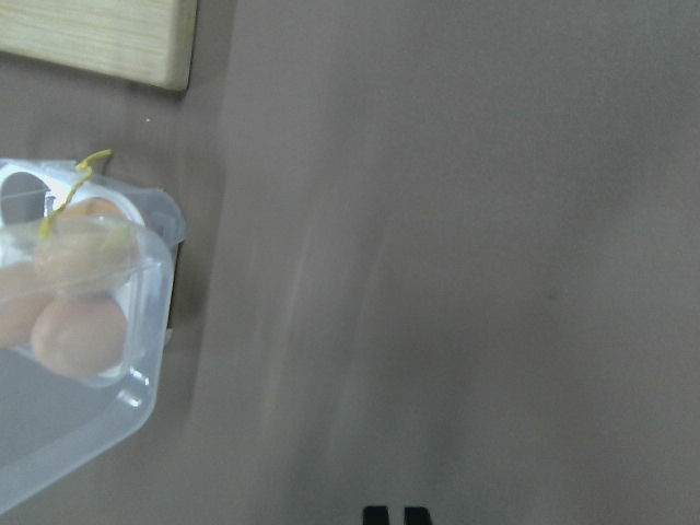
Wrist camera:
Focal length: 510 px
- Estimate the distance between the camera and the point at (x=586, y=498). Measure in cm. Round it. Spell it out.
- twenty-three centimetres
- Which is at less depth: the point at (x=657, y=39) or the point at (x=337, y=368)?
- the point at (x=657, y=39)
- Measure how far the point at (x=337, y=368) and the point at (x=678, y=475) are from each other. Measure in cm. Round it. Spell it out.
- fifteen centimetres
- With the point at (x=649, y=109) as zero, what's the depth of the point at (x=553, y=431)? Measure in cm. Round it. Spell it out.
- four centimetres
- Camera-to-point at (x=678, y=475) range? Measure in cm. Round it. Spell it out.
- twenty-one centimetres
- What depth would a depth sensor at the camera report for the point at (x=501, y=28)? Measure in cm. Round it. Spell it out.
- twenty centimetres
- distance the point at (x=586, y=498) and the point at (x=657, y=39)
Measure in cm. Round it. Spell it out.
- nineteen centimetres
